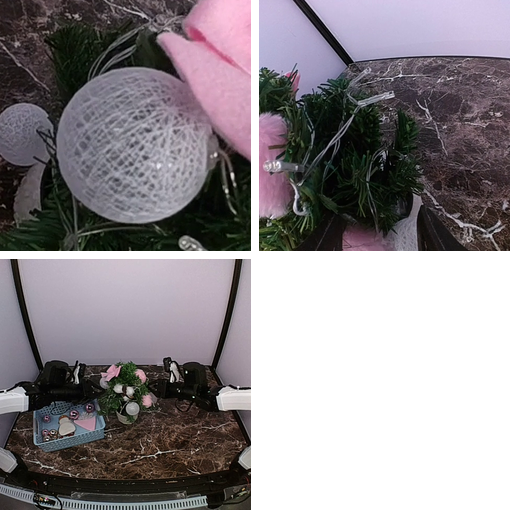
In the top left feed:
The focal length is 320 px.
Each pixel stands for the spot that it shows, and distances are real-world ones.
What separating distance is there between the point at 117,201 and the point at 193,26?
0.055 metres

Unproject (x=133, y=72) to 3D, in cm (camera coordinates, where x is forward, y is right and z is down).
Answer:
(9.2, 0.2, -1.5)

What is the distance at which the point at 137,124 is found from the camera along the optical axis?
0.081 meters

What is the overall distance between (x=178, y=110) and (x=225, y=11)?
3.7cm

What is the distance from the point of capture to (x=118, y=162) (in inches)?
3.19

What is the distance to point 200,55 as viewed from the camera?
0.278 ft

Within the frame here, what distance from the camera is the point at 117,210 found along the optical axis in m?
0.087

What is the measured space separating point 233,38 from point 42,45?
0.958ft

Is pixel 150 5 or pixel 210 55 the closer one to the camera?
pixel 210 55

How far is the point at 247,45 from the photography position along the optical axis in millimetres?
95

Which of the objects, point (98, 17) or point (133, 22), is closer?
point (98, 17)

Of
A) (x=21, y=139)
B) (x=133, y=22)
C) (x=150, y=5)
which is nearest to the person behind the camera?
(x=21, y=139)

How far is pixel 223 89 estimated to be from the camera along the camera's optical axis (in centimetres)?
8.1

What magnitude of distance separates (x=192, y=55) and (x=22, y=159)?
0.237m

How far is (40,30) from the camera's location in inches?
13.91

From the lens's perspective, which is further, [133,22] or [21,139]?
[133,22]

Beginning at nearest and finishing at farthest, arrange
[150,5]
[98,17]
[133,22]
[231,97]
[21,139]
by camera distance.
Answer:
[231,97], [21,139], [98,17], [133,22], [150,5]

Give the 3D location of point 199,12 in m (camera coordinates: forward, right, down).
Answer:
(0.093, 0.022, -0.035)

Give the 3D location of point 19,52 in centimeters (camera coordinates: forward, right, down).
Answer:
(32.3, -11.3, -7.8)

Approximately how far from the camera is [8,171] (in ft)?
0.899

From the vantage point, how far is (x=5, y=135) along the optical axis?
0.282 m

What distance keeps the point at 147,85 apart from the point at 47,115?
0.816ft

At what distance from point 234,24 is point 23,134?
24.2 centimetres
